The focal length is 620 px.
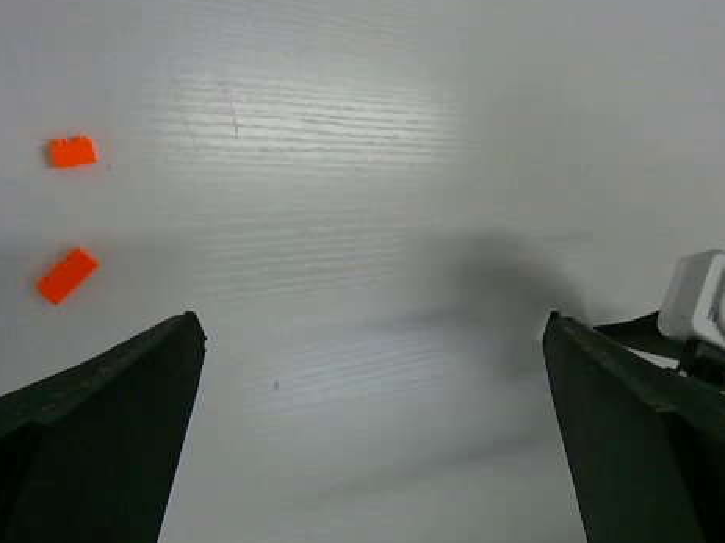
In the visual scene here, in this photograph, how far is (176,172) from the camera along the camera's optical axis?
0.278 m

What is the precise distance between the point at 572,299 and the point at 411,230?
141 mm

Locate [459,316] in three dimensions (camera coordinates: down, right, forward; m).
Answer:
(0.027, 0.059, 0.368)

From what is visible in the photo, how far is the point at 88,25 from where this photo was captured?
0.251 meters

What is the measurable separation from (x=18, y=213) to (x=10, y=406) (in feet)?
0.612

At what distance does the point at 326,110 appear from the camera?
304 mm

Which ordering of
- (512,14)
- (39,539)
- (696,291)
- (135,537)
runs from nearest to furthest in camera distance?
(39,539) → (135,537) → (696,291) → (512,14)

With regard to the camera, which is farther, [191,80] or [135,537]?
[191,80]

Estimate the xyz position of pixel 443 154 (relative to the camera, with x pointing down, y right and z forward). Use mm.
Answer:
(-66, 46, 340)

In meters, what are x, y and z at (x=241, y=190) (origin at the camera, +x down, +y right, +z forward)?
(-0.039, -0.057, 0.293)

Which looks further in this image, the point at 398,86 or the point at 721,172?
the point at 721,172

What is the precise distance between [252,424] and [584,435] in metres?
0.229

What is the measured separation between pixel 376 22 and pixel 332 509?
26.6 cm

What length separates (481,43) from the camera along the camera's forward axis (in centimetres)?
33.8

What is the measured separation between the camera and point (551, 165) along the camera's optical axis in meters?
0.378

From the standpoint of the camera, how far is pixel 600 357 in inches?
4.31

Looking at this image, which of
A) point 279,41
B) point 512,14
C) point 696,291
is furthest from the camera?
point 512,14

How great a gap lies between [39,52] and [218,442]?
192 millimetres

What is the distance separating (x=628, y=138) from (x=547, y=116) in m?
0.078

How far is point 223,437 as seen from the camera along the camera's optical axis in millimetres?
313

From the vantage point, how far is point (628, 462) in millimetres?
96

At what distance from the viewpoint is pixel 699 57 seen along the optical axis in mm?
425

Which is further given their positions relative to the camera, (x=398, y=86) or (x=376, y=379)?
(x=376, y=379)
